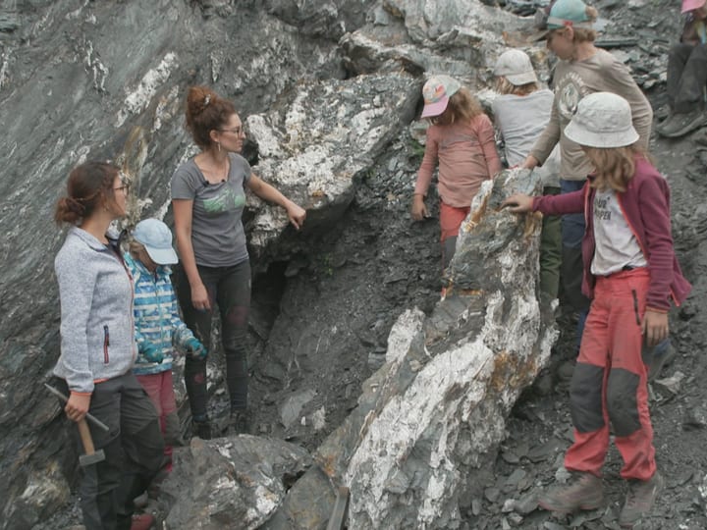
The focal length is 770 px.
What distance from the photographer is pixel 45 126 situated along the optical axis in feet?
17.2

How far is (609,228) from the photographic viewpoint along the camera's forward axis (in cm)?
403

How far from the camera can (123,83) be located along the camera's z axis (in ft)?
19.0

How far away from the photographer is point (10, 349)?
4860mm

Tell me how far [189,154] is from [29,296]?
1.83m

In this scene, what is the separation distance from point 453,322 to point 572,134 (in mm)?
1483

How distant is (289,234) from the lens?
6669 millimetres

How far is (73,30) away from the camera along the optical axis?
5534 mm

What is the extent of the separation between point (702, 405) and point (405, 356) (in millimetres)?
1818

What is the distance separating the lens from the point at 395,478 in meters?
4.35

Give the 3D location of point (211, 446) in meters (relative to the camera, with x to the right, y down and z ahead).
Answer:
(-0.87, 1.11, 4.69)

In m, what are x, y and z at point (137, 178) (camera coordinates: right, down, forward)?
(-1.62, -0.65, 5.78)

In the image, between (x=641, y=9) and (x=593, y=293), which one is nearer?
(x=593, y=293)

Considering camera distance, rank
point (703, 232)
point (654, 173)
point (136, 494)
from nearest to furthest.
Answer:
point (654, 173), point (136, 494), point (703, 232)

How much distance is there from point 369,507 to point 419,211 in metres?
2.51

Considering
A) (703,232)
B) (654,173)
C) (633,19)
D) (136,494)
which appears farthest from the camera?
(633,19)

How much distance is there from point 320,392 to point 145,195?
2034mm

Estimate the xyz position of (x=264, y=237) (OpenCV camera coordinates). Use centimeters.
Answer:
(-74, -23, 637)

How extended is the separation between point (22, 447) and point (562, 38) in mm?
4347

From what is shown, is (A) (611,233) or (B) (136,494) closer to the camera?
(A) (611,233)

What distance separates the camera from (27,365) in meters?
4.94

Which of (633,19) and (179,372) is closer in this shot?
(179,372)

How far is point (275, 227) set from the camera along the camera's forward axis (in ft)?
20.9
